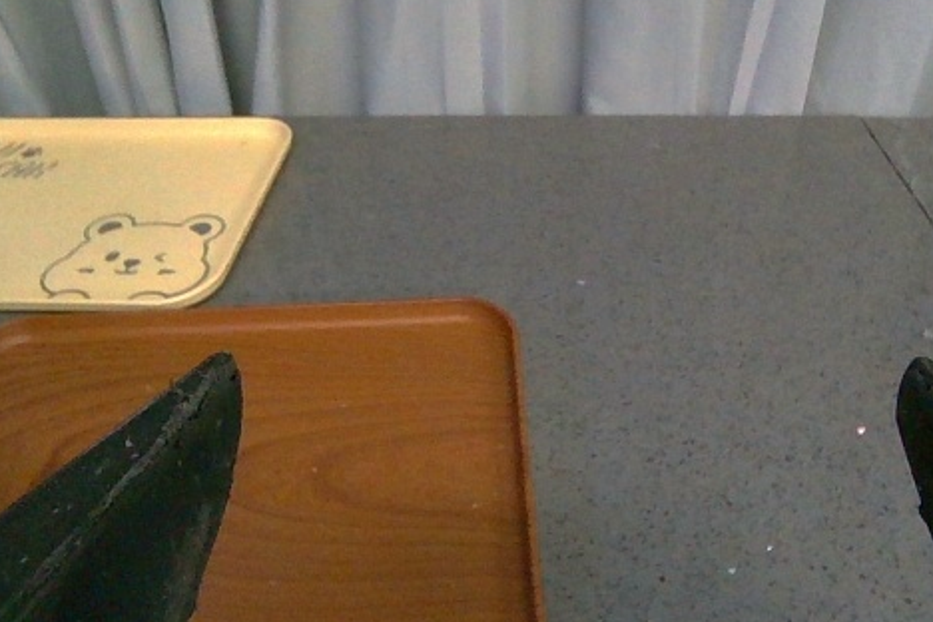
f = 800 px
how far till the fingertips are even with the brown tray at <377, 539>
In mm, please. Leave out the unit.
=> 151
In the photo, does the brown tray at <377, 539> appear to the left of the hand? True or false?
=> True.
